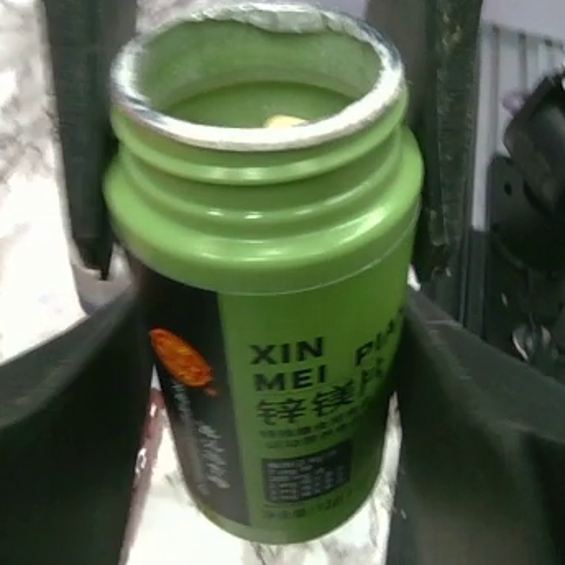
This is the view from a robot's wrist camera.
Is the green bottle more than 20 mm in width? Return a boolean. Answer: True
